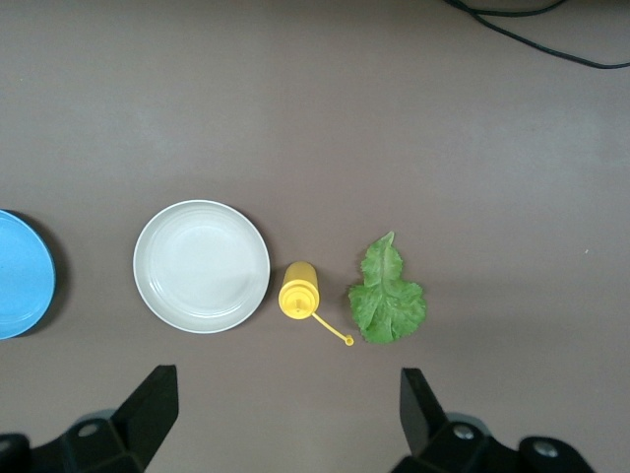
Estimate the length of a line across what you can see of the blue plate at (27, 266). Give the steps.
True span: about 15.3 cm
Edges: (27, 226), (27, 329)
Span in the image = 329 - 226 = 103 px
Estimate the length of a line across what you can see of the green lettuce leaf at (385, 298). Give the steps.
True span: about 13.6 cm
Edges: (365, 258), (403, 335)
Span in the image = sqrt((403 - 365)^2 + (335 - 258)^2) = 86 px
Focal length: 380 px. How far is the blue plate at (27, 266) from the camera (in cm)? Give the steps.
Distance from the camera = focal length * true span / span in the image = 380 * 15.3 / 103 = 56.4 cm
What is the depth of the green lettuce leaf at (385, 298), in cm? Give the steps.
Distance from the camera = focal length * true span / span in the image = 380 * 13.6 / 86 = 60.1 cm
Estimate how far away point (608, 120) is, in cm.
56.9
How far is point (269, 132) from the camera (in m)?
0.558
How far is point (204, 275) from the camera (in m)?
0.573
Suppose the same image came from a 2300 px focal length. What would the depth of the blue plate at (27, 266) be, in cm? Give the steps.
Distance from the camera = focal length * true span / span in the image = 2300 * 15.3 / 103 = 341.7 cm
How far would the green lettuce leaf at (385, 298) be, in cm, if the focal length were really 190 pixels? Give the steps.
Distance from the camera = focal length * true span / span in the image = 190 * 13.6 / 86 = 30.0 cm
